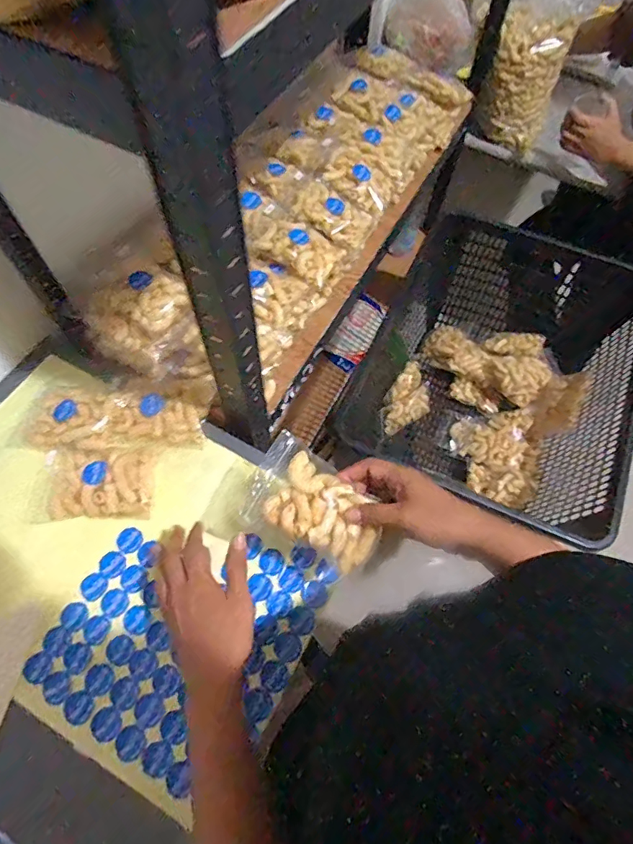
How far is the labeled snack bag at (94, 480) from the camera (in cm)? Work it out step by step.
Opposite edges: (47, 485), (154, 483)
Real span ≈ 12.3 cm
Span in pixels = √((154 − 47)² + (485 − 483)²) = 107 px
Focal length ≈ 480 px
Depth = focal length × real span ÷ span in pixels = 480 × 12.3 ÷ 107 = 55.2 cm
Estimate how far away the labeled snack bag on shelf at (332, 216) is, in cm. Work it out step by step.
Opposite edges: (298, 190), (367, 239)
Real span ≈ 12.6 cm
Span in pixels = √((367 − 298)² + (239 − 190)²) = 85 px
Depth = focal length × real span ÷ span in pixels = 480 × 12.6 ÷ 85 = 71.2 cm
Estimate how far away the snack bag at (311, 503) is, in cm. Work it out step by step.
Opposite edges: (257, 472), (378, 542)
Real span ≈ 13.8 cm
Span in pixels = √((378 − 257)² + (542 − 472)²) = 140 px
Depth = focal length × real span ÷ span in pixels = 480 × 13.8 ÷ 140 = 47.3 cm
